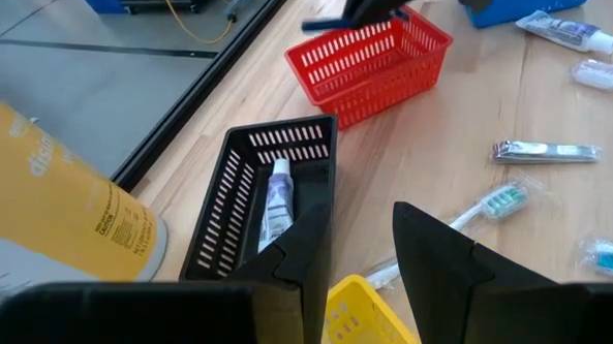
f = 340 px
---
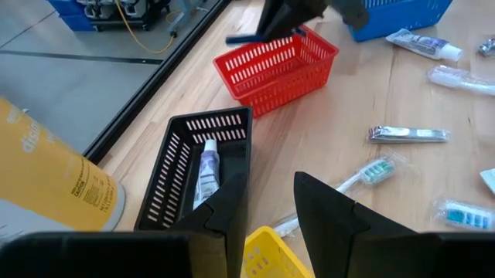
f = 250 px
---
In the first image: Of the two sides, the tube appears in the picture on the right.
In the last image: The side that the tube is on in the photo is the right.
